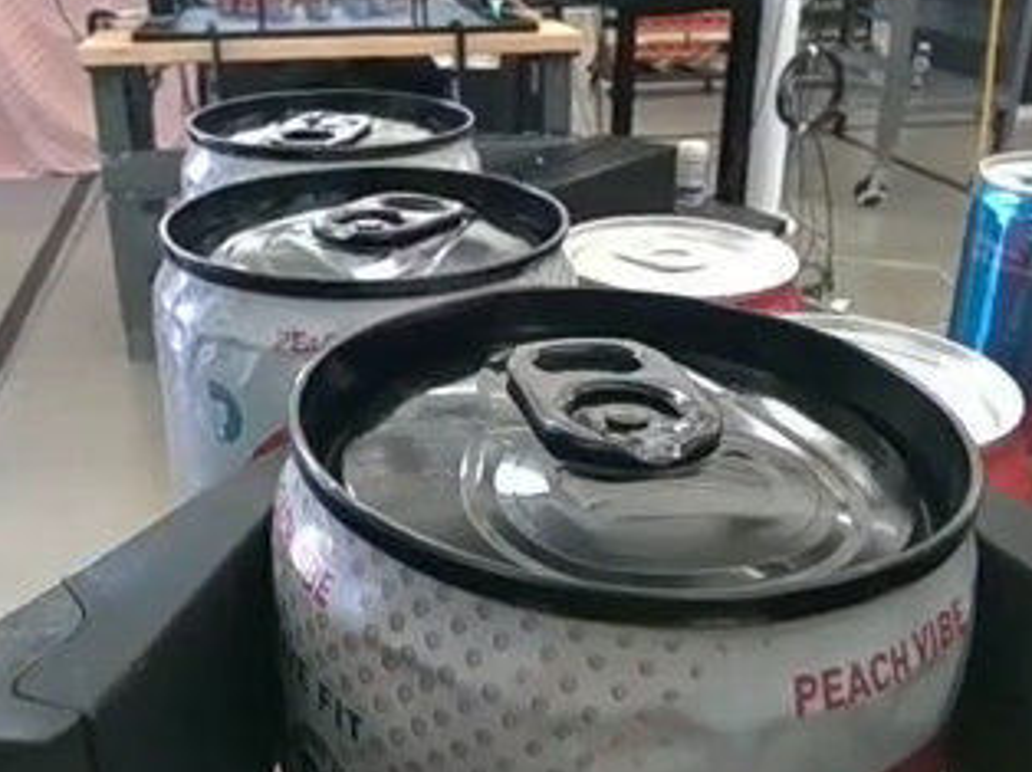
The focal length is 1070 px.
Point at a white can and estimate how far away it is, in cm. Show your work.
Location: (333, 126)
Edges: (188, 148), (476, 121)
Size in pixels = sqrt((476 - 188)^2 + (148 - 121)^2) = 289 px
Actual size: about 5.3 cm
Distance = focal length * actual size / size in pixels = 1070 * 5.3 / 289 = 19.6 cm
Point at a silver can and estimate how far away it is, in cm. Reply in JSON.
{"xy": [626, 583], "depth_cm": 6.2}
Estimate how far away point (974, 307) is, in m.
0.26
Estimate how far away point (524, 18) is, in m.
2.83
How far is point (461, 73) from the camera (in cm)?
279.2
